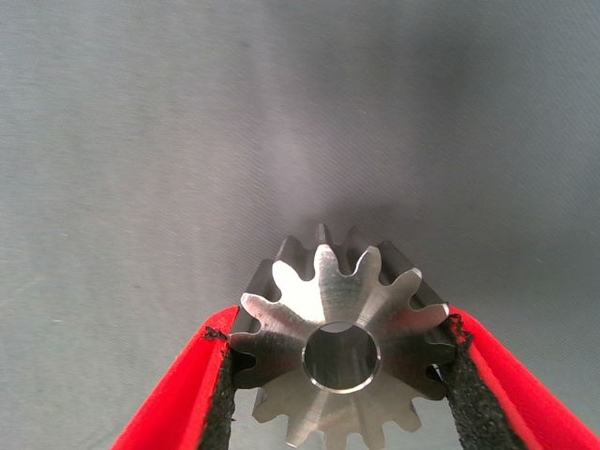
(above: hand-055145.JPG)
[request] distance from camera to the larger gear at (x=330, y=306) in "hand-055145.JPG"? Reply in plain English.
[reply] Around 7.4 centimeters.
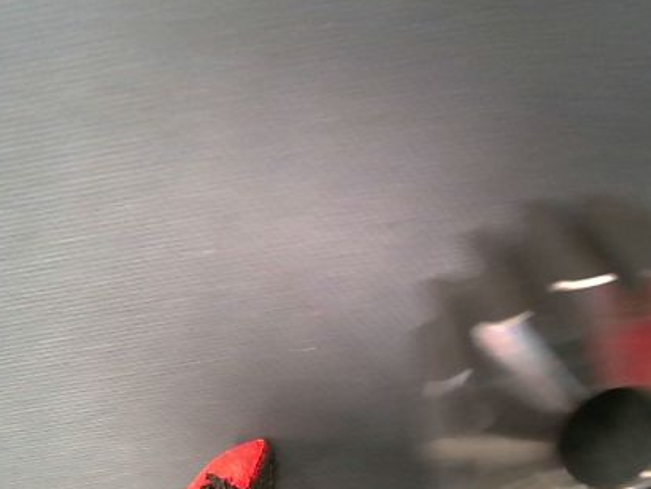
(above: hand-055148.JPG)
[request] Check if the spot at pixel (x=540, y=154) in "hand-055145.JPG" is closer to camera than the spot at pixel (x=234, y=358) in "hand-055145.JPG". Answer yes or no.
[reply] no
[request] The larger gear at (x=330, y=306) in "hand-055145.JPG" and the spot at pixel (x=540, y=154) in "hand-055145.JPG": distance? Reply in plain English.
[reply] About 9.6 centimeters, straight-line.
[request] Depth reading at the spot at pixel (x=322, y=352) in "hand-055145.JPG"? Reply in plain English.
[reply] Looks like 8.2 centimeters.
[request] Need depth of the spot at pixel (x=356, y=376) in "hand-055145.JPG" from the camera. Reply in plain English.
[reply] 7.8 centimeters.
